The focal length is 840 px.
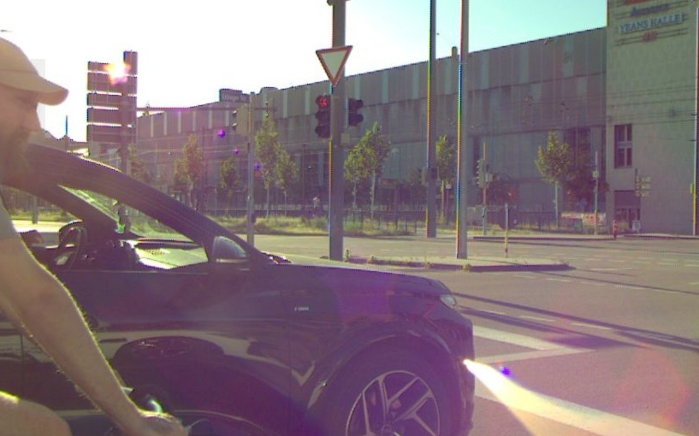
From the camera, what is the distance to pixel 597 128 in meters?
76.6

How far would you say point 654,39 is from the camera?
71577 mm

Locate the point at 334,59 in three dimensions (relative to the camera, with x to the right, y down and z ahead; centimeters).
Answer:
(-28, -295, 1618)

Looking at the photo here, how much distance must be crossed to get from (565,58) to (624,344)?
7376 centimetres

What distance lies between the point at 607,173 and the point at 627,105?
5893 mm

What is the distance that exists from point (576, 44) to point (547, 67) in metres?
3.51

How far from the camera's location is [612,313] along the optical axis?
10.6 metres

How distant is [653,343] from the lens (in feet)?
28.6

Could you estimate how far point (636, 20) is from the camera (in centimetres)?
7247

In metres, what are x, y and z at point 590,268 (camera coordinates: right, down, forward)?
(4.93, 0.97, 17.69)

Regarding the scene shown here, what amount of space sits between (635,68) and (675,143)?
7288 mm

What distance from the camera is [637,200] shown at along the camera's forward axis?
72838mm

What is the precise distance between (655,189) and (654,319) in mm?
65152

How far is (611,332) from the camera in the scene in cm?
922

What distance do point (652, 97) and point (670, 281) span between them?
6109 cm

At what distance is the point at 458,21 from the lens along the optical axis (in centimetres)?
1985

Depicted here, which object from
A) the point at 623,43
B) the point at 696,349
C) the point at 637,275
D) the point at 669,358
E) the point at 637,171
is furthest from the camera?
the point at 623,43

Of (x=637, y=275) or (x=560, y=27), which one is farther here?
(x=560, y=27)

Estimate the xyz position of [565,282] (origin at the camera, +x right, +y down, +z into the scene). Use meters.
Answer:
(3.56, 1.01, 14.21)

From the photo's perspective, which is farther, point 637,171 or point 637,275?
point 637,171

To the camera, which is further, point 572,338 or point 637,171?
point 637,171

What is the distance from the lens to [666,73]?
70.8 metres

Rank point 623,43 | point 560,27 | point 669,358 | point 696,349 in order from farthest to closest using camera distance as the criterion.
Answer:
1. point 560,27
2. point 623,43
3. point 696,349
4. point 669,358
